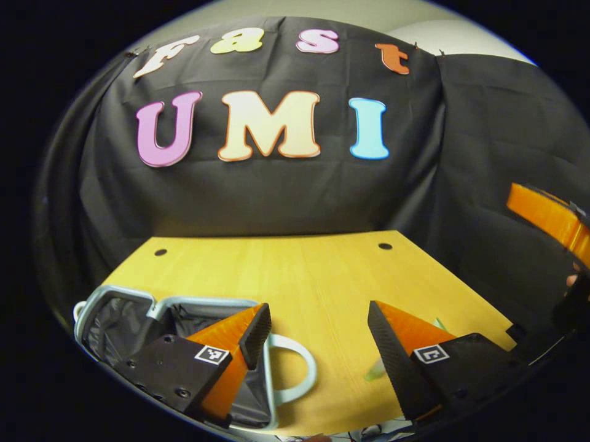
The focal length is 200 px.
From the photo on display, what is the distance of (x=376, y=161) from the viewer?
0.649 m

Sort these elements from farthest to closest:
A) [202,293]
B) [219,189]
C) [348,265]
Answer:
[219,189] → [348,265] → [202,293]

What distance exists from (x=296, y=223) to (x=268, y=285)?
323 mm

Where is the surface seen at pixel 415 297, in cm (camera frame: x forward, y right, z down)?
(36.7, 27.7, 20.7)

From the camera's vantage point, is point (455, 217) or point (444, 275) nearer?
point (444, 275)

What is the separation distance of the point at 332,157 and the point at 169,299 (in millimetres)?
659

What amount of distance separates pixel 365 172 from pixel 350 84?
40.0cm

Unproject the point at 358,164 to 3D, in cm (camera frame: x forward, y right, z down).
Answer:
(64.9, 22.2, -23.3)

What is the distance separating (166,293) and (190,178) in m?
0.440

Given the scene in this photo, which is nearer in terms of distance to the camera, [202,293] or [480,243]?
[202,293]

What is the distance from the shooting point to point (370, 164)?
65.2 cm

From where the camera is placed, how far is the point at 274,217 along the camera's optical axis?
709 millimetres

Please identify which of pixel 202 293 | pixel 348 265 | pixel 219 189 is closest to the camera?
pixel 202 293

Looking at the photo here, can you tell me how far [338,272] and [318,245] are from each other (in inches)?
7.05

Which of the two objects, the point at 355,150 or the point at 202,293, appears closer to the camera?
the point at 202,293

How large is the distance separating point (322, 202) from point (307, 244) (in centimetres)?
17.8

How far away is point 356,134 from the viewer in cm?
61.0

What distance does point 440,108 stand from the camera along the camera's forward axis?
57.4 cm

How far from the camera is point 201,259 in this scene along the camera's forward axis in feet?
1.857

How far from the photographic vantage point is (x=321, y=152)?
62.9 centimetres

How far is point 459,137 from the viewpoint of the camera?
565 millimetres

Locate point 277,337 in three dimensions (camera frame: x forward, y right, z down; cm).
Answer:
(27.7, -3.6, 22.1)

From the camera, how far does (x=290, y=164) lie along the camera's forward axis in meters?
0.635
